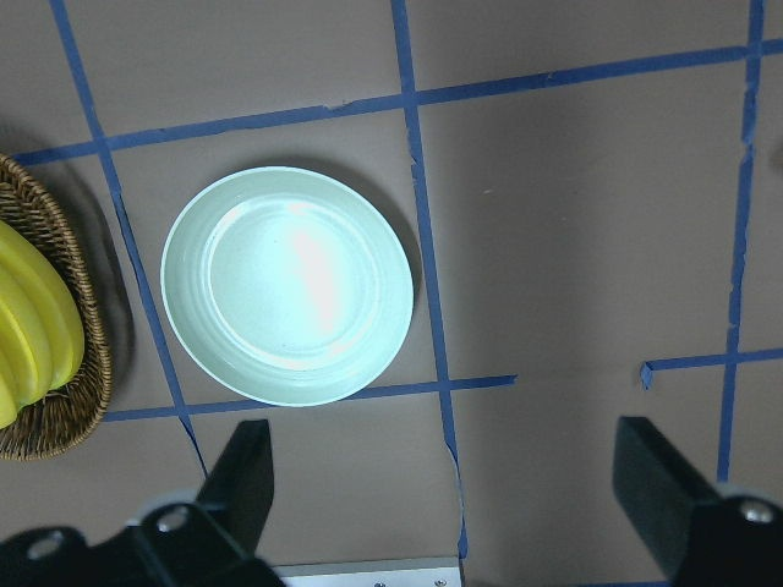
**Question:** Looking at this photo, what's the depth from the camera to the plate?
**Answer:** about 18.1 inches

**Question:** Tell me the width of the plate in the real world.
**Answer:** about 7.7 inches

